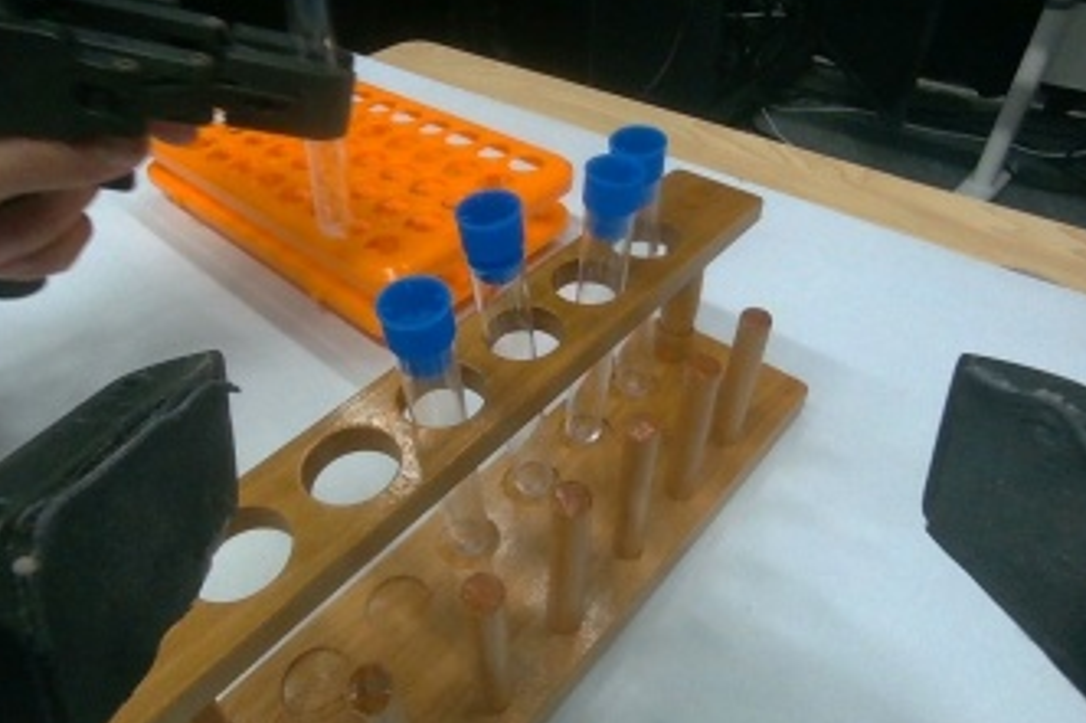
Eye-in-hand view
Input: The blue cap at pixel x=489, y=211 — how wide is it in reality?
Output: 1.4 cm.
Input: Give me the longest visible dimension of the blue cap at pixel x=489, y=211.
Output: 2.1 cm.
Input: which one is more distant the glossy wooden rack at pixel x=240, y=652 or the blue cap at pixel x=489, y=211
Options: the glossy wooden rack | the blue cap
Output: the blue cap
